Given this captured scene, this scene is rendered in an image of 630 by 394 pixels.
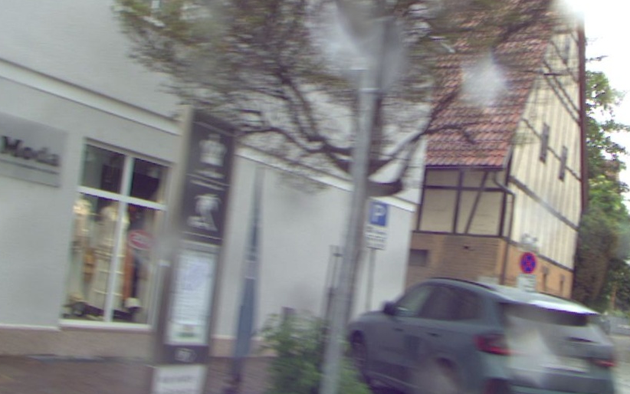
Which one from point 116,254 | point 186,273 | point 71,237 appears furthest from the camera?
point 116,254

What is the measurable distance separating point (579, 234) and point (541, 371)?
70.5ft

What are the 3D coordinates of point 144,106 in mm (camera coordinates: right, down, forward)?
(-2137, -1076, 9703)

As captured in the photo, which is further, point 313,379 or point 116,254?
point 116,254

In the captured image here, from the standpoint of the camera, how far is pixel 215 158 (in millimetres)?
6583

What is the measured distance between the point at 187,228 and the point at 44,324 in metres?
3.39

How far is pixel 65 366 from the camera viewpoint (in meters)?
8.67

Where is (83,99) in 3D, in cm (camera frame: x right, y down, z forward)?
(-271, -108, 908)

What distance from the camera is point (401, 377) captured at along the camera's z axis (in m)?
9.00

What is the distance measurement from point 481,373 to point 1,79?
19.1 feet

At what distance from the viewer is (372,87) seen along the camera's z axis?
542 centimetres

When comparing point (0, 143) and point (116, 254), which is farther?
point (116, 254)

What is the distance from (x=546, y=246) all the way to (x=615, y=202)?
8978 mm

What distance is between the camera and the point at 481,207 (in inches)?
777

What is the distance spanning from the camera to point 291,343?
805 centimetres

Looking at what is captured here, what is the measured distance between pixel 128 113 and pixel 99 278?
7.05 feet

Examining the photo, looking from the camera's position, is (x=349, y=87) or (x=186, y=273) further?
(x=186, y=273)

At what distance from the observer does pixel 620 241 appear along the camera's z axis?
27502mm

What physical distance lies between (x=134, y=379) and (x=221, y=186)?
9.10 ft

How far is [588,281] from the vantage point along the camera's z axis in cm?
2715

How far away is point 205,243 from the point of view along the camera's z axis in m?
6.51

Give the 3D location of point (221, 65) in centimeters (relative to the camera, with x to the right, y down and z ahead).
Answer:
(-76, -102, 634)

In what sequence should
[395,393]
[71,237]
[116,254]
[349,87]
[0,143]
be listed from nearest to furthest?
1. [349,87]
2. [0,143]
3. [71,237]
4. [116,254]
5. [395,393]
